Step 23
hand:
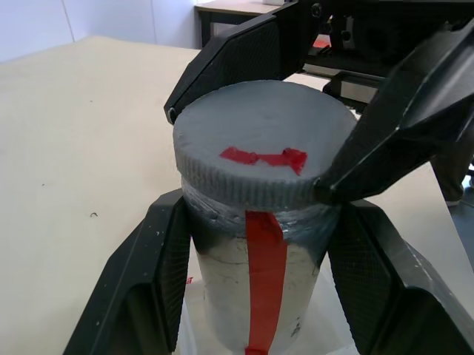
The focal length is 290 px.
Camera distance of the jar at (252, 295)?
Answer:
About 3.3 inches.
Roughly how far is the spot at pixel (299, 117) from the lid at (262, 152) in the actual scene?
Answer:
About 0.8 inches.
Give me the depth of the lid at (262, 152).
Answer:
About 2.6 inches.
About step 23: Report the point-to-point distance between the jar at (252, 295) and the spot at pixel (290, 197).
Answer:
About 1.5 inches.
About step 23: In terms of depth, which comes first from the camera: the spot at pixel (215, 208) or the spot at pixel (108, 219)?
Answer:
The spot at pixel (215, 208).
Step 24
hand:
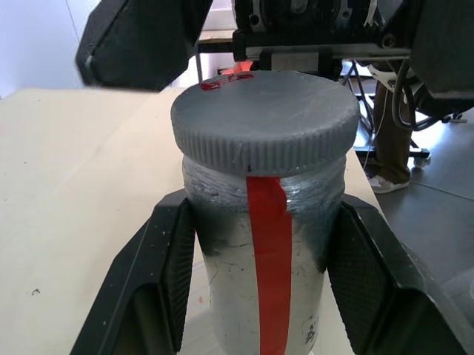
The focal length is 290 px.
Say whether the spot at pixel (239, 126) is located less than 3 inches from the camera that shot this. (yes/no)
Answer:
Yes.
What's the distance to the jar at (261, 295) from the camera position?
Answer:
About 3.2 inches.
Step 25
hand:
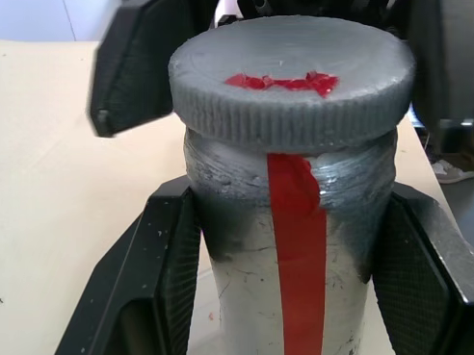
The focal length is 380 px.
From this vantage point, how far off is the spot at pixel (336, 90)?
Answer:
About 2.3 inches.
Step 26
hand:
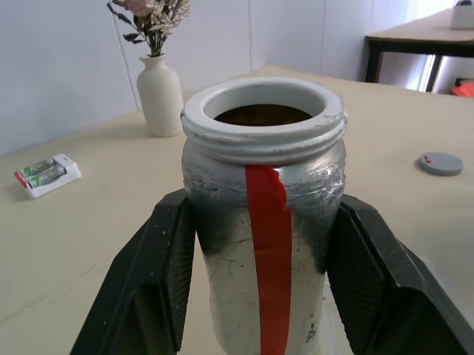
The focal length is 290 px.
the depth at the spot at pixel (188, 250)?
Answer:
About 3.2 inches.
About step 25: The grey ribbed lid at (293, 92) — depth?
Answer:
About 2.3 inches.
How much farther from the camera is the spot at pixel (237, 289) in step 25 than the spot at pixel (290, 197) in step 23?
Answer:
0.9 inches.
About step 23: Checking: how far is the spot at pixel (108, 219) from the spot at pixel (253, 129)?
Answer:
About 8.1 inches.
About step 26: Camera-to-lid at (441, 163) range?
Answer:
About 15.0 inches.
